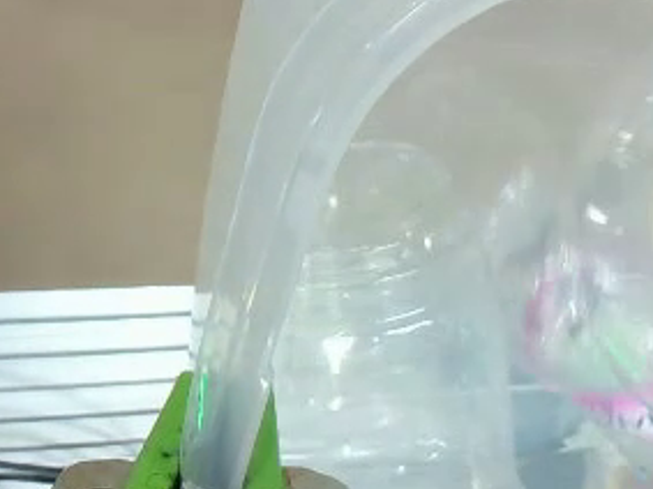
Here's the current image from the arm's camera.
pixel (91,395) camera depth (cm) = 59.7
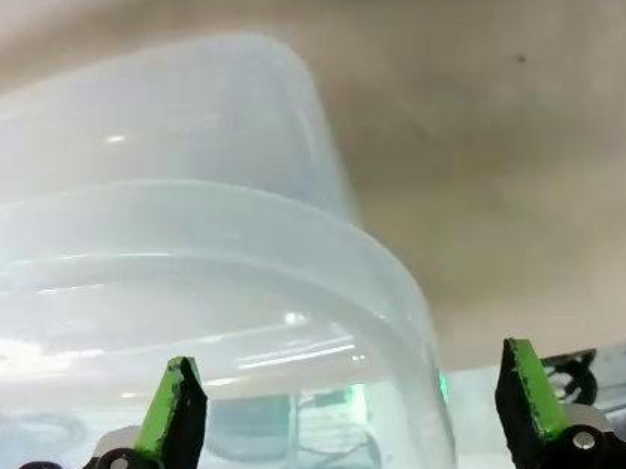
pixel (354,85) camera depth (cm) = 14.9
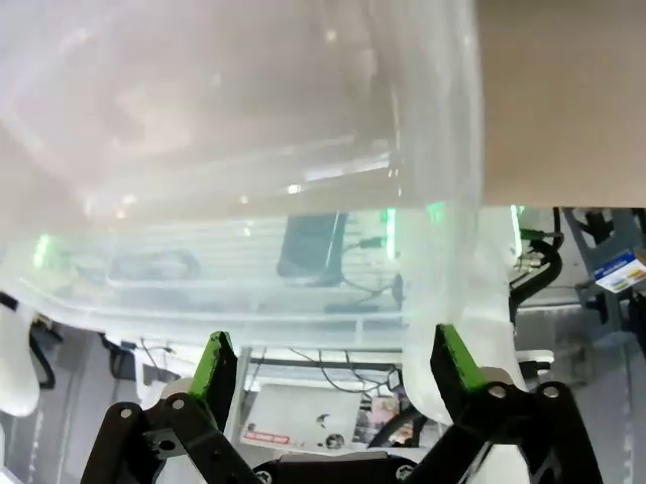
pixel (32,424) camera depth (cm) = 277.4
